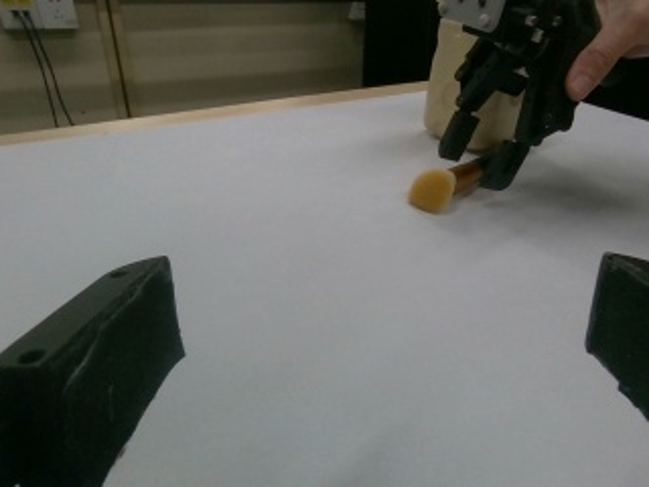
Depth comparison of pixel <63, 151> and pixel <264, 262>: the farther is pixel <63, 151>.
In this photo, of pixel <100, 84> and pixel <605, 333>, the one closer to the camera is pixel <605, 333>.
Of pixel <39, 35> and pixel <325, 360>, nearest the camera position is pixel <325, 360>.
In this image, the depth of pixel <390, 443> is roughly 0.166 m.
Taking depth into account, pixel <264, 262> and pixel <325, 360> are 0.079 m apart.
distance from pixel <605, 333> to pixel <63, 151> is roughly 0.402 m
